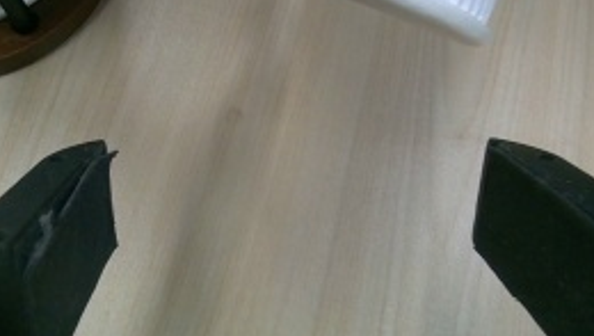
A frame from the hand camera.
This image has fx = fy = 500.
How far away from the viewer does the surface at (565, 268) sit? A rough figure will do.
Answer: around 0.07 meters
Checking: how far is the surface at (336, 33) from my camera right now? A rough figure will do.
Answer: around 0.19 meters
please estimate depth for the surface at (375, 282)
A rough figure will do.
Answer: around 0.17 meters
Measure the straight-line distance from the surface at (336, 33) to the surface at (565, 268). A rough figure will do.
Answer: around 0.13 meters
